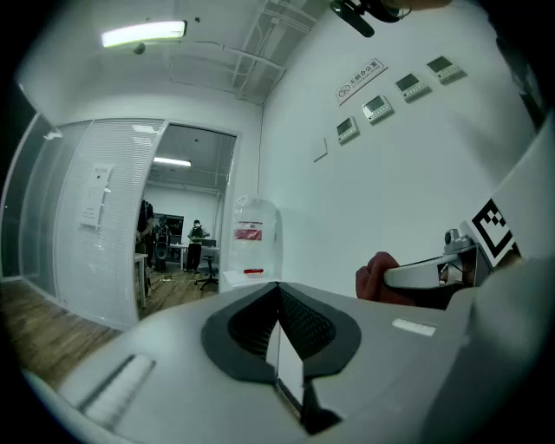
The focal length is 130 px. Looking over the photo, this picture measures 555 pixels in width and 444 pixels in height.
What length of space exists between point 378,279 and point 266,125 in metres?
1.74

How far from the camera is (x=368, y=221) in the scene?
0.34 m

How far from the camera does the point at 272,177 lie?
1.00m

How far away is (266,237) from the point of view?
725 mm

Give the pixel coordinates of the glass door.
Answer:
[78,251]

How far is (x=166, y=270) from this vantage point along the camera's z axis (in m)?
2.96

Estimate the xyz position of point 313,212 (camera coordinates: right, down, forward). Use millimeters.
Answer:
(157, -31, 559)

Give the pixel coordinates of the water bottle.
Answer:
(255, 247)

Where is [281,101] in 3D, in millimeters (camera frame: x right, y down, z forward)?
(40, -1216, 1064)

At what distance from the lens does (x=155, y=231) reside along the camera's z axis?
2.82m

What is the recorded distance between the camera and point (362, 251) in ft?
1.12

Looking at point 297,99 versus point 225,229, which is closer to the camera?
point 297,99

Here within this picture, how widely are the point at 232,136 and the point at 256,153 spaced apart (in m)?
0.42

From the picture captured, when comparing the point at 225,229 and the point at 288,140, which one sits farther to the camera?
the point at 225,229

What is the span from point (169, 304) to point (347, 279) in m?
2.39

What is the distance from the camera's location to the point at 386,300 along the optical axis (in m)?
0.13

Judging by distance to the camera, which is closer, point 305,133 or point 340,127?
point 340,127

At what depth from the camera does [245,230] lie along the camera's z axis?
69.2 cm

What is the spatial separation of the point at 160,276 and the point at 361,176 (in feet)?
13.42
